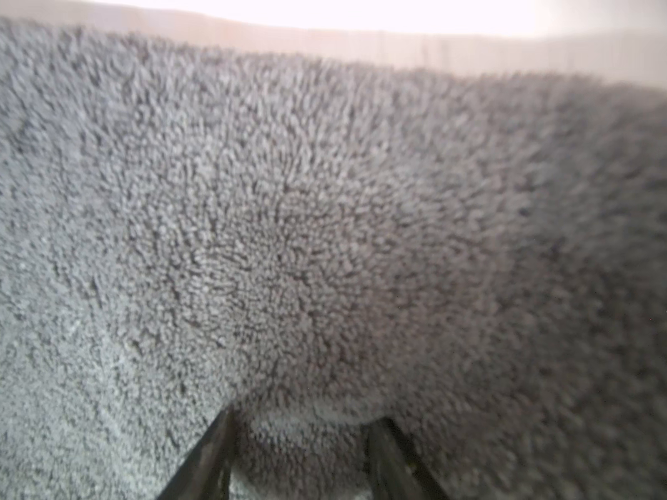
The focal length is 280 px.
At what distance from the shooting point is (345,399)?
86 millimetres

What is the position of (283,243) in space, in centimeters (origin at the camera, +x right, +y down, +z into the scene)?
(-1.6, -0.2, 8.7)

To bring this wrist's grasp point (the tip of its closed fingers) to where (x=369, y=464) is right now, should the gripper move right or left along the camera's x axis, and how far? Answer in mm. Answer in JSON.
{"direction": "right", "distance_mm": 23}

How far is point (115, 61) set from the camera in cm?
8.6

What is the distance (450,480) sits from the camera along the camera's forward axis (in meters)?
0.088

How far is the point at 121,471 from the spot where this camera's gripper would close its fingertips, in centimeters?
7.0

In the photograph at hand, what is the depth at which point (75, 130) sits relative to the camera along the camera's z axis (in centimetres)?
8.7

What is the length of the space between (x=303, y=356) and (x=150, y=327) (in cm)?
5.3

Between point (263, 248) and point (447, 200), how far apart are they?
5.6 cm

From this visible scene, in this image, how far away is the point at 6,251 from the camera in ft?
0.296

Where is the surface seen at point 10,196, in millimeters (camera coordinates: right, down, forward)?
(-117, -19, 89)

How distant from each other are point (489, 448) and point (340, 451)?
0.144 ft

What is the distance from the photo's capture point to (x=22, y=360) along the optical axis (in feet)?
0.305

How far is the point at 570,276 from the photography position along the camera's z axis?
0.276 ft

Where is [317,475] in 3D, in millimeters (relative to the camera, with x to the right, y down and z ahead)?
(-5, 68, 87)

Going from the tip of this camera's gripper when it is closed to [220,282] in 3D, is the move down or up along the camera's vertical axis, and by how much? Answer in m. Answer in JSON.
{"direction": "up", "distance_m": 0.045}

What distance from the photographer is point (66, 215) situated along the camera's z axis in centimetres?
8.8

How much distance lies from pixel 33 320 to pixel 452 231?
15.0 centimetres

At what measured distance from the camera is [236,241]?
3.44 inches

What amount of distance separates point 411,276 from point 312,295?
0.099 ft

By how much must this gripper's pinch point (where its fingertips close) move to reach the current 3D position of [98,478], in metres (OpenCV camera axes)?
(-0.077, 0.026, 0.002)
